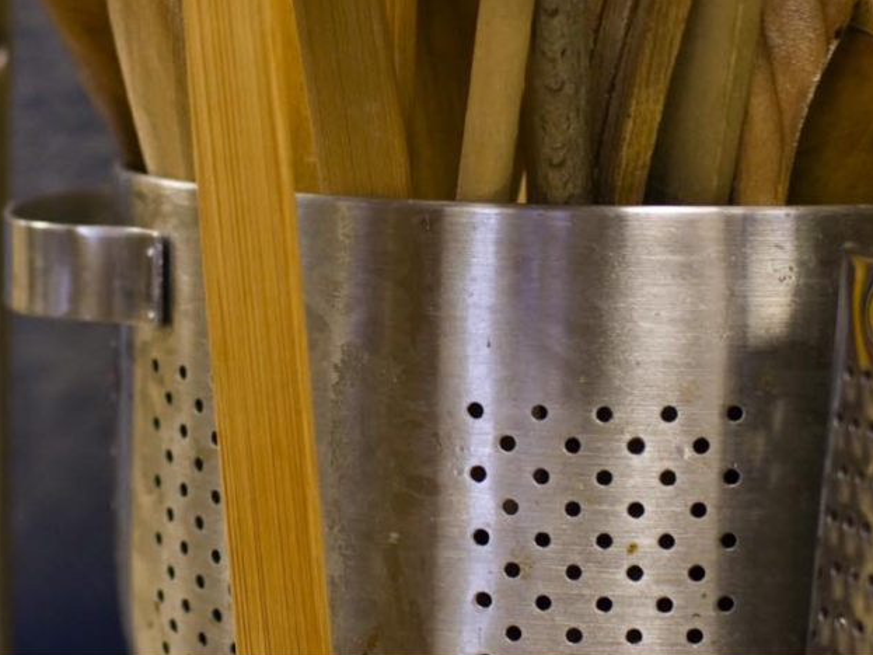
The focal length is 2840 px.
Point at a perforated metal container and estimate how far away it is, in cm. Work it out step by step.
Location: (488, 415)
Edge pixels: (20, 307), (817, 453)
Span in pixels = √((817 − 20)² + (453 − 307)²) = 810 px
True span ≈ 15.8 cm
Depth = focal length × true span / span in pixels = 2840 × 15.8 / 810 = 55.4 cm
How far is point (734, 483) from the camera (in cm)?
55.3
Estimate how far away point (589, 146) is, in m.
0.559
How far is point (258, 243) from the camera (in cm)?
52.5
